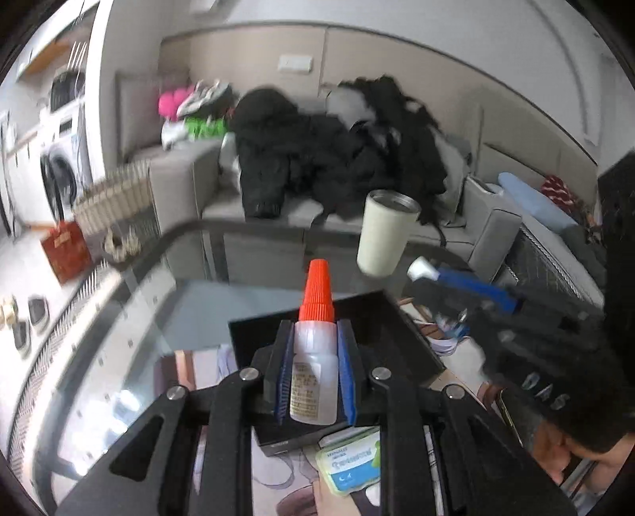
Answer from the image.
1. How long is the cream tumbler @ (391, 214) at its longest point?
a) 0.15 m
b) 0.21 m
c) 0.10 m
a
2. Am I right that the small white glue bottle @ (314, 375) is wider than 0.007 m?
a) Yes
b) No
a
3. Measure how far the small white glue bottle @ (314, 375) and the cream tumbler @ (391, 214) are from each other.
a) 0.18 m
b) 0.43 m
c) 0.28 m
c
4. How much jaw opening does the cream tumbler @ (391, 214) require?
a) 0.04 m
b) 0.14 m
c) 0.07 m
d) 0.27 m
c
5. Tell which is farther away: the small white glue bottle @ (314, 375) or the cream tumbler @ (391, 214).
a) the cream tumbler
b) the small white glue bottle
a
